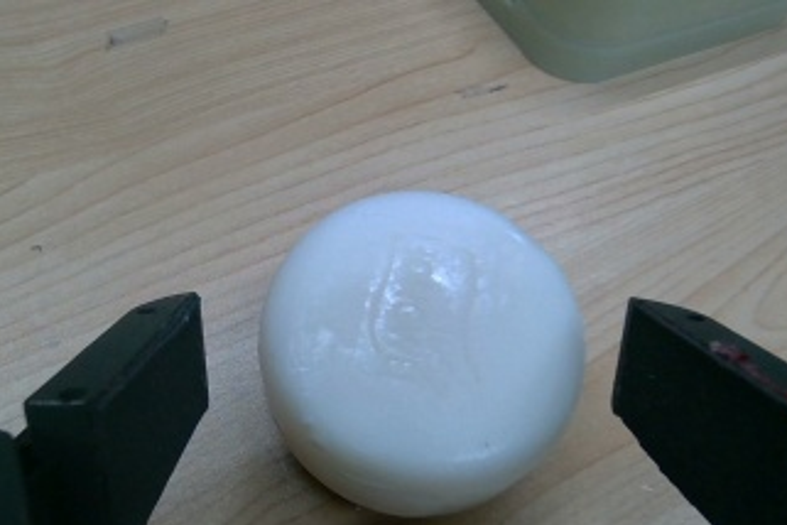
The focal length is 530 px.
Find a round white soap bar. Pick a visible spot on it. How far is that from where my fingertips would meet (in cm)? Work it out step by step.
Where the fingertips would meet: pixel (403, 330), depth ≈ 11.4 cm
Round white soap bar: pixel (425, 347), depth ≈ 9.8 cm
Forward = object depth − fingertip depth = 9.8 − 11.4 = -1.6 cm
Right of the fingertips ≈ 0.3 cm
Down from the fingertips ≈ 0.2 cm
Distance = √(forward² + right² + down²) = √((-1.6)² + 0.3² + 0.2²) = 1.6 cm
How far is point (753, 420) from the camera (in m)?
0.068
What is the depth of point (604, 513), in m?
0.120
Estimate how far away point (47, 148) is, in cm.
16.3
